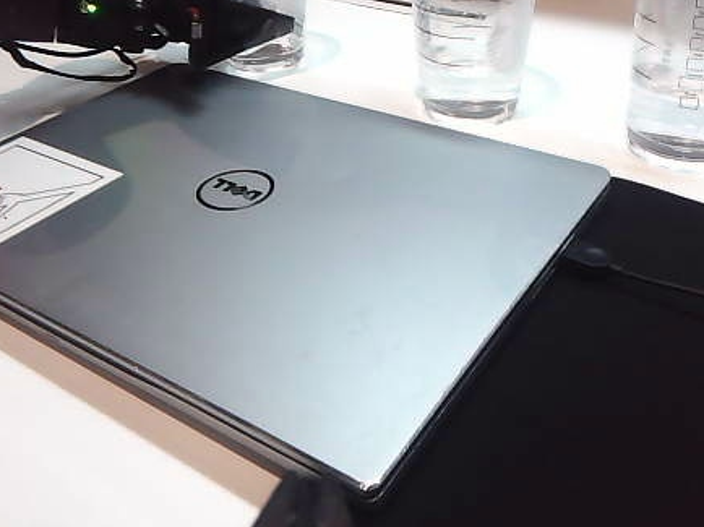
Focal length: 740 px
what depth is the surface at column 346, row 137 at
A rough figure will do. Use a full sentence.
=> The surface at column 346, row 137 appears at a camera distance of 417mm.
What depth would a depth sensor at the camera report for the surface at column 317, row 339? A rough figure will do. Use a full sentence.
=> The surface at column 317, row 339 lies at roughly 287mm from the camera.
I want to know how far the surface at column 10, row 46 is from the camera. A rough figure will do. Use a full sentence.
=> The estimated depth of the surface at column 10, row 46 from the camera is 470mm.
At what distance from the camera does the surface at column 93, row 124 appear? A rough figure will do. Use a full sentence.
=> The distance from the camera to the surface at column 93, row 124 is 448mm.
